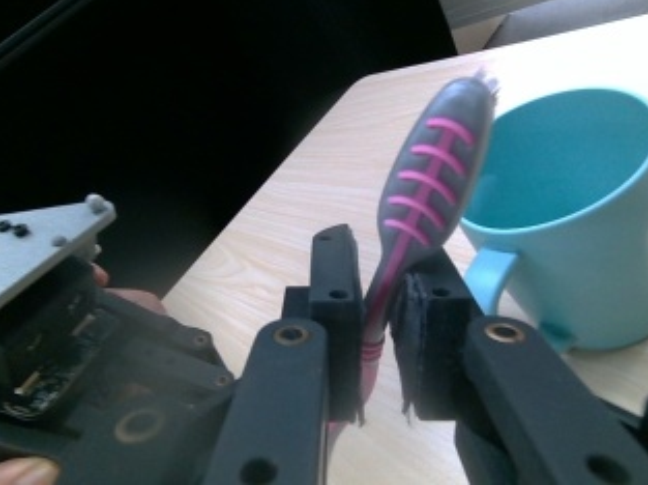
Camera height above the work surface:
0.22 m
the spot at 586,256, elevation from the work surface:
0.08 m
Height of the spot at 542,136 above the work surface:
0.08 m
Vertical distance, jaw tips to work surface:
0.15 m
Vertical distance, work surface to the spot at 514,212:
0.05 m
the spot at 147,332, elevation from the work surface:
0.14 m
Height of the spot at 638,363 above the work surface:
0.00 m
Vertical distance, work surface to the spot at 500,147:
0.09 m
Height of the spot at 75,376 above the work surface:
0.16 m
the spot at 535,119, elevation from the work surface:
0.09 m
